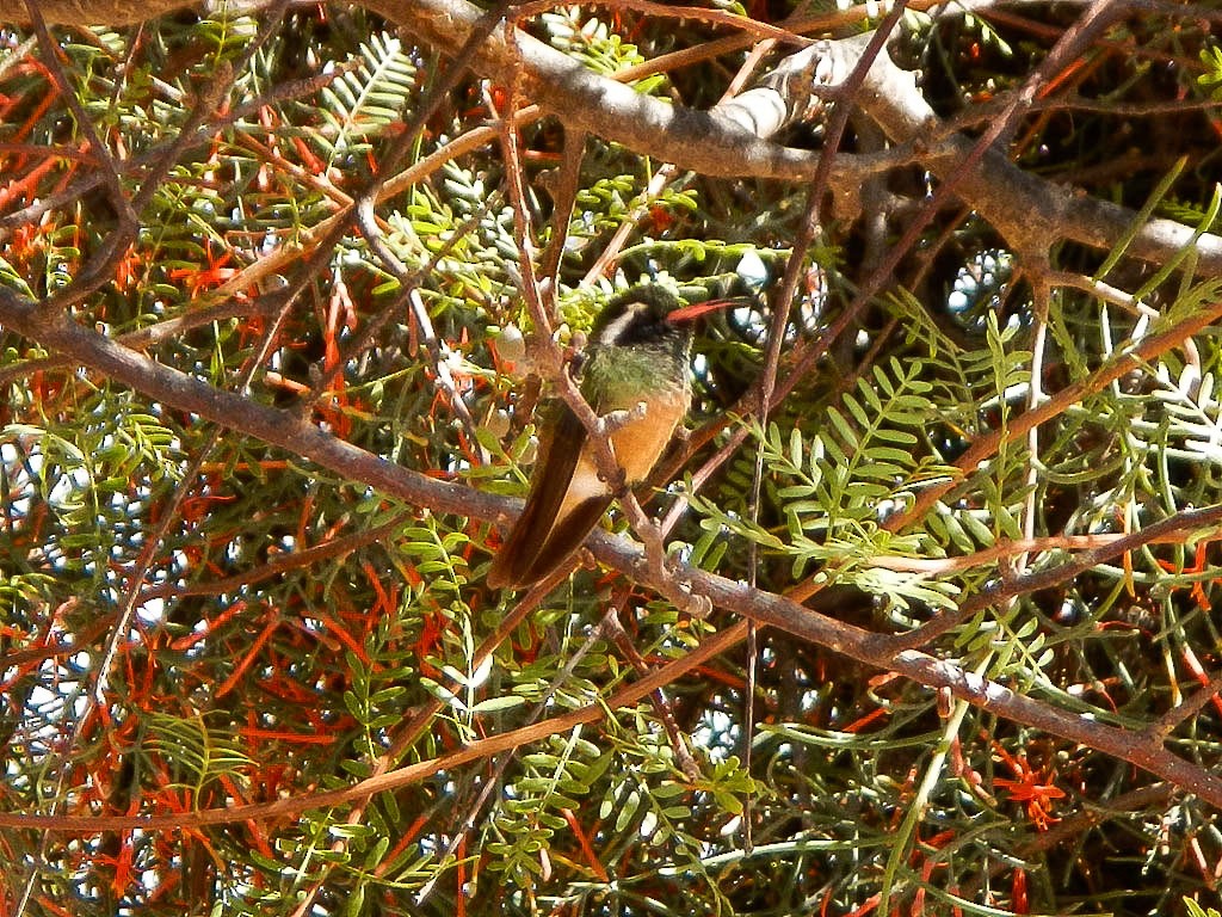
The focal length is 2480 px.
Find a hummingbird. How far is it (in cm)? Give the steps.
Pixel: (610, 387)
Edges: (514, 588), (676, 299)
Size in pixels = √((676 - 514)² + (588 - 299)²) = 331 px
Physical size ≈ 7.0 cm
Depth = focal length · physical size / size in pixels = 2480 · 7.0 / 331 = 52.4 cm
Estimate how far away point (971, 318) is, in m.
0.553
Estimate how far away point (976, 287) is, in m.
0.554
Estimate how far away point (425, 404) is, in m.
0.526
